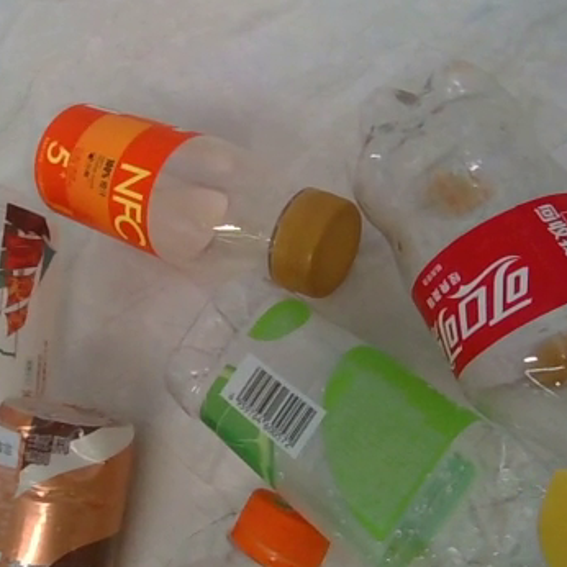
After a 180-degree roll of the camera about its lens axis, is the copper bottle at column 41, row 541 pictured to the right or left of the red-label bottle at column 526, row 295? right
If the green-label bottle at column 362, row 435 and the orange bottle at column 151, row 190 swapped places, which way would the orange bottle at column 151, row 190 have to move across the image, right or left? right
To get closer to the green-label bottle at column 362, row 435, which way should the gripper slide sideways in the camera's view, right or left? right
If y increases upward from the bottom of the image, is the y of the orange bottle at column 151, row 190 minus the y of the green-label bottle at column 362, row 435 negative or positive? positive
If the red-label bottle at column 526, row 295 and the orange bottle at column 151, row 190 swapped places, would the red-label bottle at column 526, row 295 end up farther from the camera than it is now? yes
If both were the same real size, which would look smaller in the photo: the red-label bottle at column 526, row 295 or the orange bottle at column 151, row 190? the orange bottle
